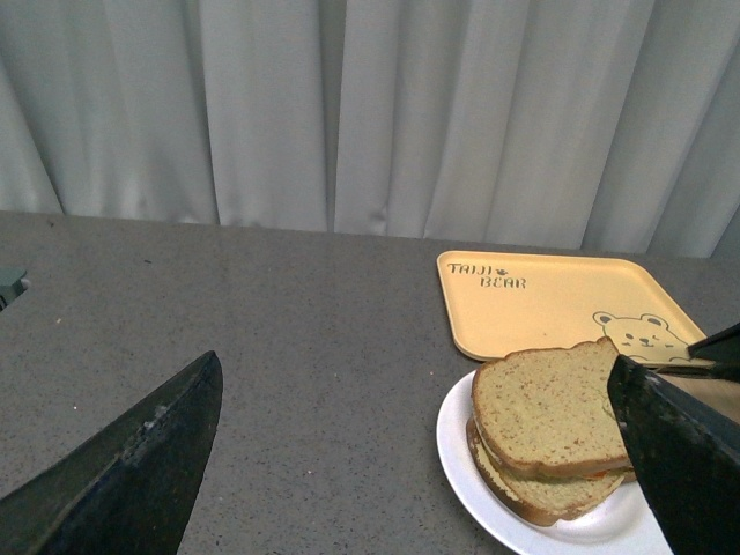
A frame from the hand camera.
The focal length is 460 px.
**Question:** Someone sees this photo reflected in a mirror. Which half, right or left, should they look at to find the sandwich?
**Answer:** Left.

**Question:** Sweeping your eyes across from the left edge, would the sandwich be seen after or before the midpoint?
**Answer:** After.

**Question:** If this photo were printed as a transparency, would the plate at 576,537 appear on the right or left when viewed face-down?
**Answer:** Left.

**Question:** If each half of the frame held a separate inventory, which half's inventory, left or right, would contain the plate at 576,537?
**Answer:** Right.

